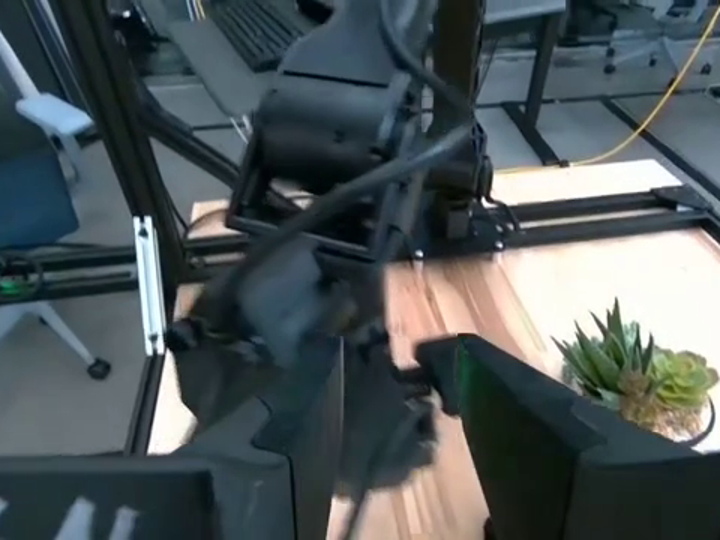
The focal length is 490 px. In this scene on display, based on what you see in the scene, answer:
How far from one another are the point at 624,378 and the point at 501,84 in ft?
10.90

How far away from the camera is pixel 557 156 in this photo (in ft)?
8.44

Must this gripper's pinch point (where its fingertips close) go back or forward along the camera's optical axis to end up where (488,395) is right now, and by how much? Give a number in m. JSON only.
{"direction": "back", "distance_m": 0.026}

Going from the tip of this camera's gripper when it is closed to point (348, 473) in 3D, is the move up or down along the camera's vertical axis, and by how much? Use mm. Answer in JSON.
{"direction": "down", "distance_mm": 85}

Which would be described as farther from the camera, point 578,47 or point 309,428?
point 578,47

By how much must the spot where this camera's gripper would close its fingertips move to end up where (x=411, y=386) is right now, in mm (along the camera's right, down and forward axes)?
(18, 44, 155)

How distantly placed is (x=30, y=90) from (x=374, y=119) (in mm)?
1662

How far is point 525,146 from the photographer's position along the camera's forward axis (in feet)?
8.89

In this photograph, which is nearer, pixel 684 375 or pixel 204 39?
pixel 684 375

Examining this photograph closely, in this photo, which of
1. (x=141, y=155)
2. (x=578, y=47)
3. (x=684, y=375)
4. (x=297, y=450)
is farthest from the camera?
(x=578, y=47)

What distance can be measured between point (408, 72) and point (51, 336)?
182.9 cm

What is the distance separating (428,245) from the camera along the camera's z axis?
63.8cm

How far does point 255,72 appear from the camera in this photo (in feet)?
3.28

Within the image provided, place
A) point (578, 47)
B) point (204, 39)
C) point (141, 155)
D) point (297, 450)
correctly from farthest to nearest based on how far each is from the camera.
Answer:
point (578, 47), point (204, 39), point (141, 155), point (297, 450)

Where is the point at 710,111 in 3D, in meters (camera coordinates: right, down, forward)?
(2.188, -0.990, 3.015)

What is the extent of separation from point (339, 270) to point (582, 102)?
3433 millimetres

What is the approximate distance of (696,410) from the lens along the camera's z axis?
1.322 feet

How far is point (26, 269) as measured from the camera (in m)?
0.62

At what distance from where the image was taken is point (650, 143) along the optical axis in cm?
270.9

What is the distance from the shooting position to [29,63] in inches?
60.20

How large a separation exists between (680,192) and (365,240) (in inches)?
28.08

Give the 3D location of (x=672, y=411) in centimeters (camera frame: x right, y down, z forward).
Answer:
(26.1, 11.8, 40.4)

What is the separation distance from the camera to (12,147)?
144.9cm

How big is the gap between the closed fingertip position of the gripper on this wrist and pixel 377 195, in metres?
0.11

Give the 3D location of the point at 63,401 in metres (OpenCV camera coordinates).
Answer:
(-0.899, 0.398, 1.462)

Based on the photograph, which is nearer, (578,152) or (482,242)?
(482,242)

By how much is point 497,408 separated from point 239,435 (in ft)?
0.14
